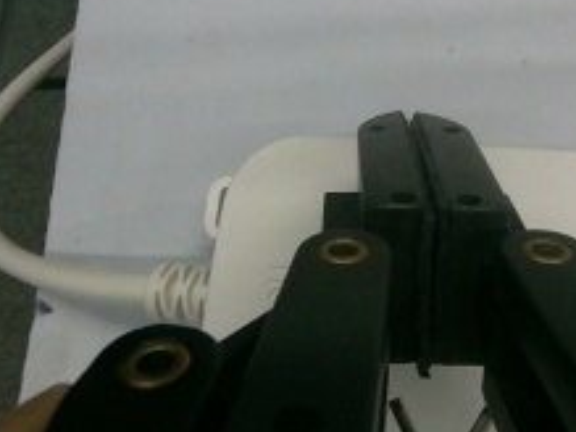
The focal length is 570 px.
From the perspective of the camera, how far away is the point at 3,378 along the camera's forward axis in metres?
0.907

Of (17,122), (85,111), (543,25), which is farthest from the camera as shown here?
(17,122)

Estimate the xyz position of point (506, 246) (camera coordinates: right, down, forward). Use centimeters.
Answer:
(3.0, 0.4, 7.4)

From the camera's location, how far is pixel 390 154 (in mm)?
98

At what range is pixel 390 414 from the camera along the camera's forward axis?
0.339ft

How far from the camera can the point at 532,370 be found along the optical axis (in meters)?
0.063

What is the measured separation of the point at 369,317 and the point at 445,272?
2.3cm

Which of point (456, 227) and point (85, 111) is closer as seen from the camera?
point (456, 227)

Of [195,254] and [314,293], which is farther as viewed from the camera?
[195,254]

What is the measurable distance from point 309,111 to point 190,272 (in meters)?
0.056

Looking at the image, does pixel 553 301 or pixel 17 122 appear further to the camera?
pixel 17 122

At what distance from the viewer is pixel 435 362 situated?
0.086 meters

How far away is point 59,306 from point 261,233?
0.068m

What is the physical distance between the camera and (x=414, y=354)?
0.087m

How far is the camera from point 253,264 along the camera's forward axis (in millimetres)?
116

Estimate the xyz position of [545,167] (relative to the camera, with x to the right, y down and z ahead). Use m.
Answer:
(0.052, -0.010, 0.108)

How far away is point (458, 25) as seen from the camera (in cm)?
15.4

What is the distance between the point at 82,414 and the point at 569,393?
4.7 centimetres

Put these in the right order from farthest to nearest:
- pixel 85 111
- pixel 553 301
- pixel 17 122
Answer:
pixel 17 122 → pixel 85 111 → pixel 553 301

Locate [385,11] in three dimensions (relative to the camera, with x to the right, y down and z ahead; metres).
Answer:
(0.028, -0.059, 0.159)

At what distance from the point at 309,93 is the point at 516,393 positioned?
107 mm

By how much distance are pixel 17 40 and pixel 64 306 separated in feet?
3.456

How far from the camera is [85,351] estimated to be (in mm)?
152
